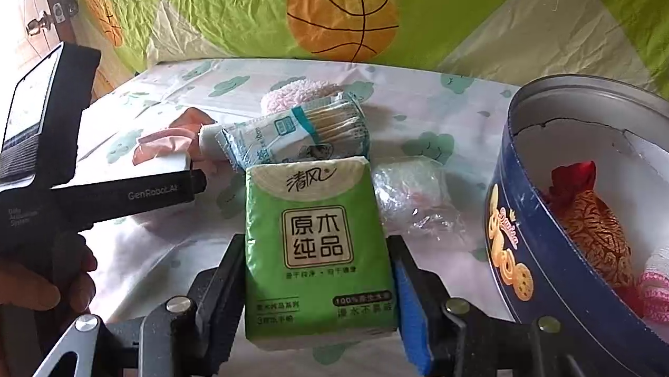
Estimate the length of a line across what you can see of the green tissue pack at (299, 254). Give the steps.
True size ≈ 4.6 cm
Edges: (246, 259), (386, 247)
Size in the image = √((386 - 246)² + (259 - 247)²) = 141 px
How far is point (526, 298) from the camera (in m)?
0.125
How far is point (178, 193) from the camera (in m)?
0.179
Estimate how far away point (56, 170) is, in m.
0.122
